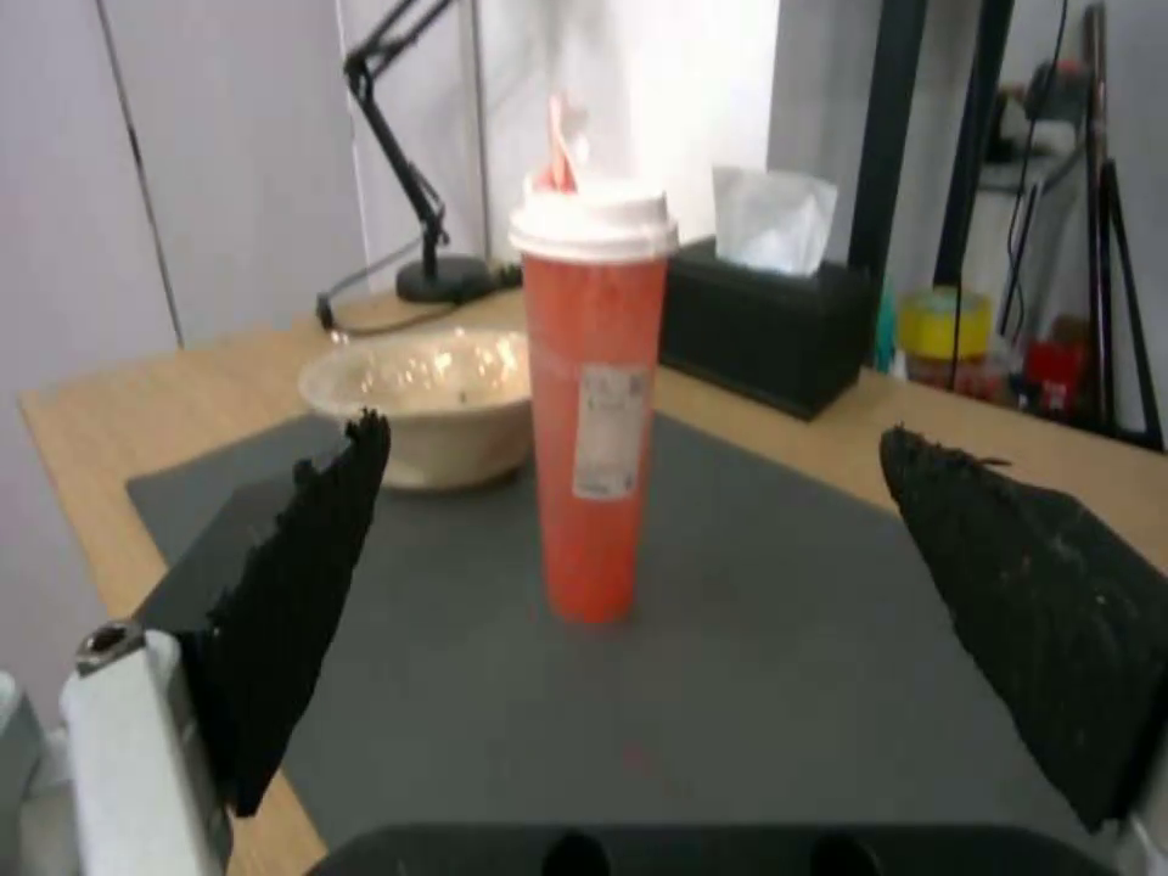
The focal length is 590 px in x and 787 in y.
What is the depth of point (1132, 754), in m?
0.07
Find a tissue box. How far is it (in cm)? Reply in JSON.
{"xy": [785, 342], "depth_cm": 56.8}
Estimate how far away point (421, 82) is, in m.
1.07
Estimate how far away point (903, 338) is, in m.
0.86
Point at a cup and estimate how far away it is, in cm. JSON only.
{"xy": [594, 245], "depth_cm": 28.0}
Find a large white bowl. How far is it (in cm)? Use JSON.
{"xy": [451, 387], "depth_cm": 53.8}
